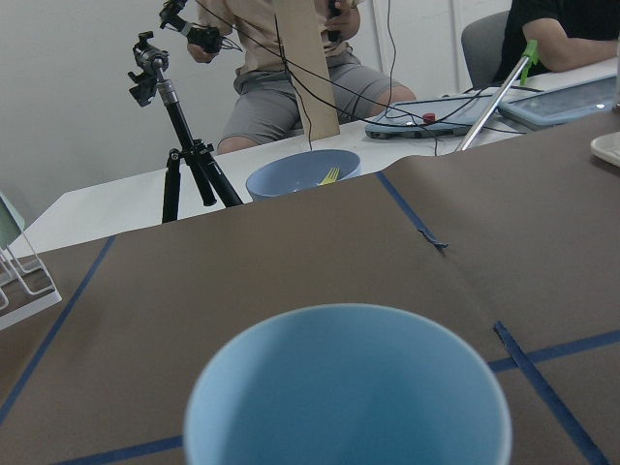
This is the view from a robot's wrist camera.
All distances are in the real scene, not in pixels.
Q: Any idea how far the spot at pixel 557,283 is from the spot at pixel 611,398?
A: 11.7 cm.
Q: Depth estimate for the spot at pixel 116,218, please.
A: 100.8 cm.
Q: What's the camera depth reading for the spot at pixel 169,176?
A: 68.5 cm.
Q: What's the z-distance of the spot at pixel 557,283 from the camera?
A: 36.7 cm.
